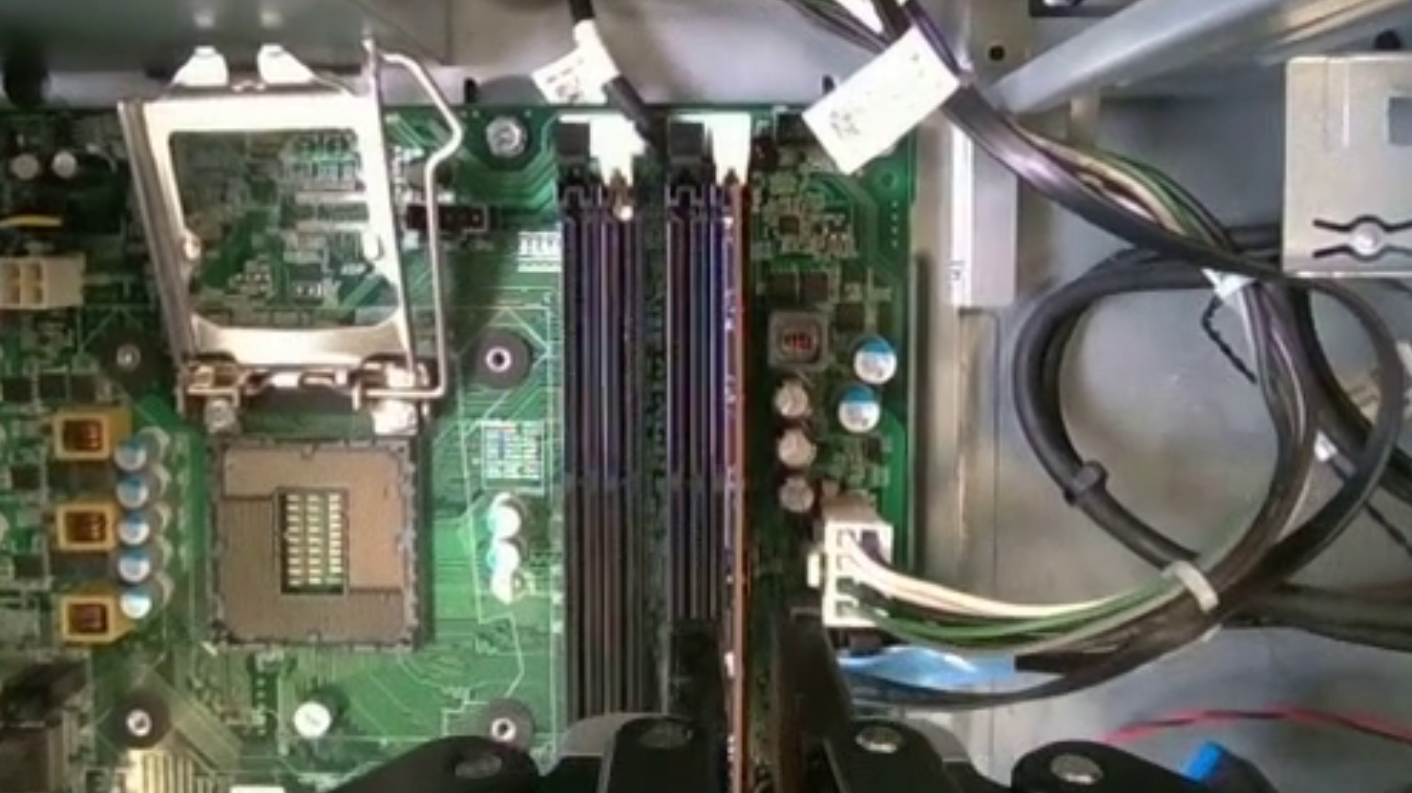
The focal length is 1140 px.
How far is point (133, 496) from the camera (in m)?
0.219
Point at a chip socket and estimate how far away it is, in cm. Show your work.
Position in the image: (313, 516)
Edges: (317, 445), (317, 642)
Size in pixels = 642 − 445 = 197 px
Real size ≈ 4.0 cm
Distance = focal length × real size ÷ size in pixels = 1140 × 4.0 ÷ 197 = 23.1 cm
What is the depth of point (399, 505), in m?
0.223
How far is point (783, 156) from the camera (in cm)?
21.9
